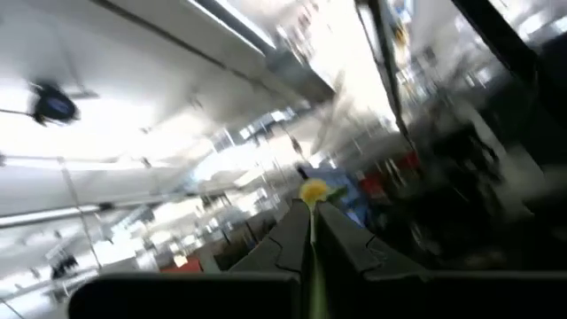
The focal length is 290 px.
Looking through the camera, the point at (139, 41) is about 209 cm away.
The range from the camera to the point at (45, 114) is 211 cm.
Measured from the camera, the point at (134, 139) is 319 cm away.
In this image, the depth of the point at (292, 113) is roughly 412 cm.
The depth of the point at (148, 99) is 274 cm.
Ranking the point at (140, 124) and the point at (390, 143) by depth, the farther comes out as the point at (390, 143).
